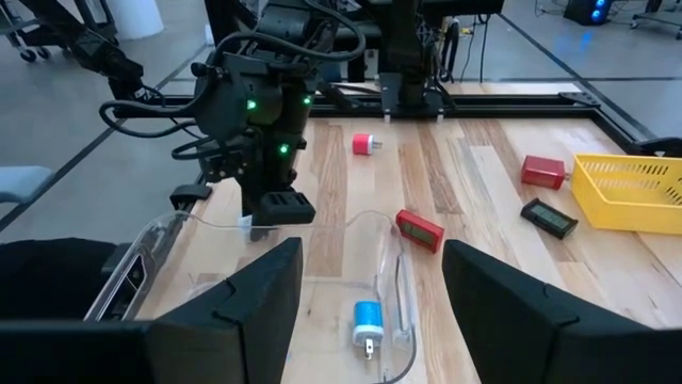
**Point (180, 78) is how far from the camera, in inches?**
Roughly 120.1in from the viewpoint.

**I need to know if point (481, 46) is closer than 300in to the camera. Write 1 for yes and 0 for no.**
1

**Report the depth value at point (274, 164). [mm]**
The camera is 386mm from point (274, 164).

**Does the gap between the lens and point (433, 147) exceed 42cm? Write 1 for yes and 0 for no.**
1

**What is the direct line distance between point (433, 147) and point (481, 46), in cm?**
It's about 362.1cm.

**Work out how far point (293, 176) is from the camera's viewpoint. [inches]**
The camera is 16.5in from point (293, 176).

